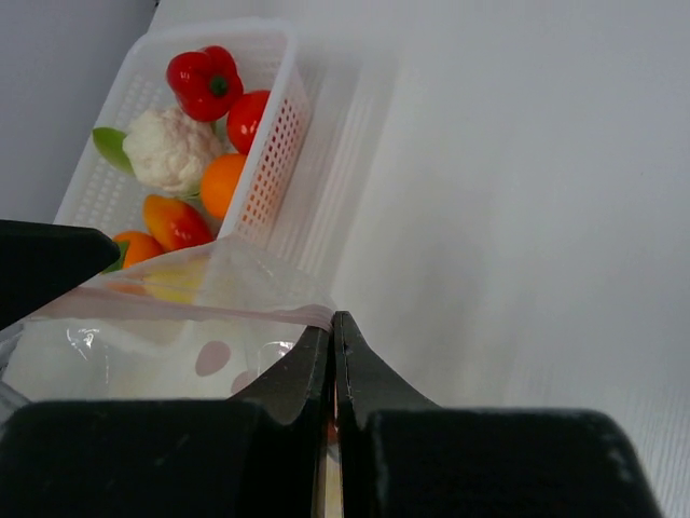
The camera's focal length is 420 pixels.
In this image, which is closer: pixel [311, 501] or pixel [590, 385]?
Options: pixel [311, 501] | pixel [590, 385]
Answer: pixel [311, 501]
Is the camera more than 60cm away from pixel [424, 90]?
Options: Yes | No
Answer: No
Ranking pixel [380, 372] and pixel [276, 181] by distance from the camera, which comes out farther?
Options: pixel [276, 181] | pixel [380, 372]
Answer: pixel [276, 181]
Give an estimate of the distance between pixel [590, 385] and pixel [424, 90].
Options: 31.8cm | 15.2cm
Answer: 31.8cm
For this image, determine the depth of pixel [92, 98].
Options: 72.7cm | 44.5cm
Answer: 72.7cm
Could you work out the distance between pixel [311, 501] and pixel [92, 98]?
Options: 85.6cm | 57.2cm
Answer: 85.6cm
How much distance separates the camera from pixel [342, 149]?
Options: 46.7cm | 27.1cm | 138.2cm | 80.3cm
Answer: 46.7cm
